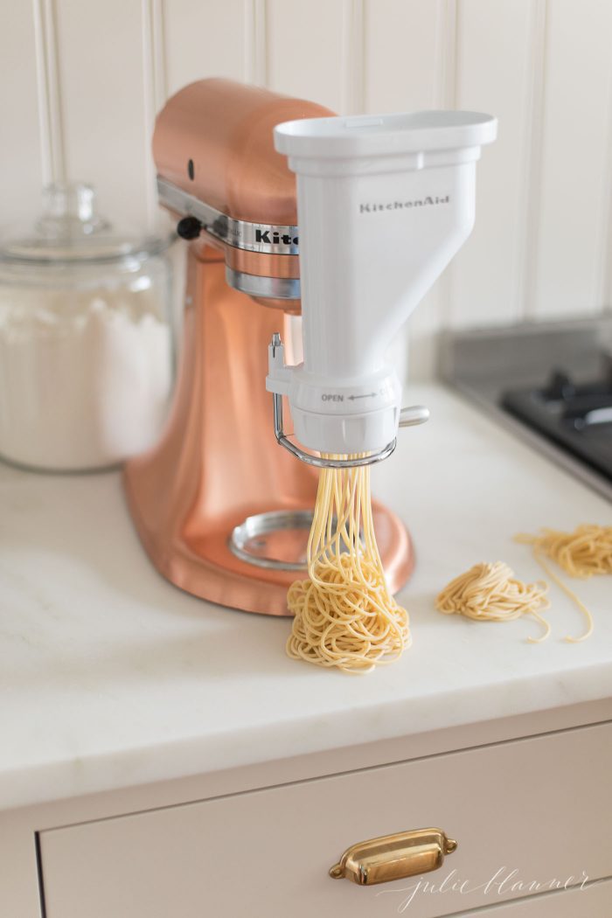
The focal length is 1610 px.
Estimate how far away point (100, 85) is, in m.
1.331
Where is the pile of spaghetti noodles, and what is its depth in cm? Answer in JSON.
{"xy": [344, 582], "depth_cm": 101.5}
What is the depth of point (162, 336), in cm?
129.4
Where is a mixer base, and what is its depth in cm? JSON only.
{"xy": [248, 576], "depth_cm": 107.1}
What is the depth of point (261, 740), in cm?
94.5
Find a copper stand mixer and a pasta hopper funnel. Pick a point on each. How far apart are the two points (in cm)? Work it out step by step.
Copper stand mixer: at (223, 369), depth ~ 113.0 cm
Pasta hopper funnel: at (369, 262), depth ~ 90.7 cm
Gap across the image ~ 10.5 cm
Depth gap = 113.0 - 90.7 = 22.3 cm
Distance = sqrt(gap across the image**2 + depth gap**2) = sqrt(10.5**2 + 22.3**2) = 24.6 cm
